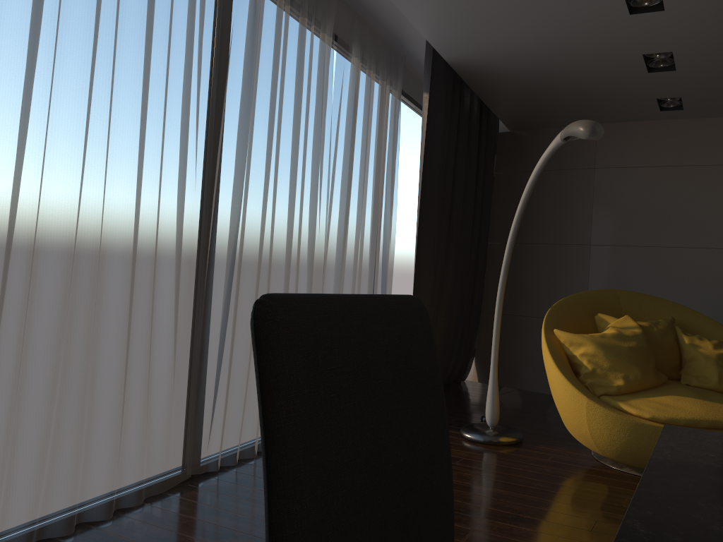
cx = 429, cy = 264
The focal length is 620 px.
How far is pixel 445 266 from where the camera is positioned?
5.09 meters

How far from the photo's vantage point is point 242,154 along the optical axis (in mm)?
2948

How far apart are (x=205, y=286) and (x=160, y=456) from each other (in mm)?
746

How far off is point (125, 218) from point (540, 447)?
2.68 m

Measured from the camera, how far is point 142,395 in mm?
2488

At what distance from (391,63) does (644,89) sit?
1.89m

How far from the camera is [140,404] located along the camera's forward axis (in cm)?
249

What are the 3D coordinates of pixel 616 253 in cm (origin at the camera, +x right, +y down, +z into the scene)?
(165, -10, 550)

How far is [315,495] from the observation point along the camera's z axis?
23.4 inches

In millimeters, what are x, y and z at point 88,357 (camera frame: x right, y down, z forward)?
(-1226, 333, 2232)

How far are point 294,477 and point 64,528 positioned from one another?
6.88 ft

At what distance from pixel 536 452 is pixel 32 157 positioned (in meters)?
2.96

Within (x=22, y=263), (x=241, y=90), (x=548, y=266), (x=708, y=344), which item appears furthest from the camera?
(x=548, y=266)

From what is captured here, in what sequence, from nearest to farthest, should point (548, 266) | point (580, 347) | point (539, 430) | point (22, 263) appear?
point (22, 263) → point (580, 347) → point (539, 430) → point (548, 266)

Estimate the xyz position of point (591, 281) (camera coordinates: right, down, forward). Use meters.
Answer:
(1.45, 0.15, 5.58)

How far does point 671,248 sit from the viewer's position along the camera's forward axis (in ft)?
17.4

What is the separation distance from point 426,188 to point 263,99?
5.25 ft

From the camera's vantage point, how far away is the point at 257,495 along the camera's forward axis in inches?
107

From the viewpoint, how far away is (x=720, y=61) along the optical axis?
13.1 ft

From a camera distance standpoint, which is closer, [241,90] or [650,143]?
[241,90]

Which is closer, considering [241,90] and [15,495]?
[15,495]

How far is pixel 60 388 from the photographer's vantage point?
85.5 inches

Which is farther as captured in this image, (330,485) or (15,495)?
(15,495)
